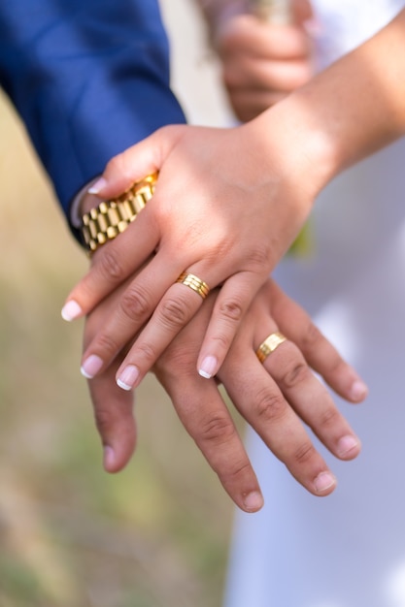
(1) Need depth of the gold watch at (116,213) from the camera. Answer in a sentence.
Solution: The range from the camera to the gold watch at (116,213) is 31.0 in.
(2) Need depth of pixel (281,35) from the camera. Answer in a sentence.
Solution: The range from the camera to pixel (281,35) is 35.4 in.
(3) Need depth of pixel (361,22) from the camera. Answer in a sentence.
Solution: The range from the camera to pixel (361,22) is 34.2 in.
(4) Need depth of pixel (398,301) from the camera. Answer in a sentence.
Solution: The range from the camera to pixel (398,301) is 32.8 in.
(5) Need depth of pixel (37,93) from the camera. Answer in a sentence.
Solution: The range from the camera to pixel (37,93) is 33.2 in.
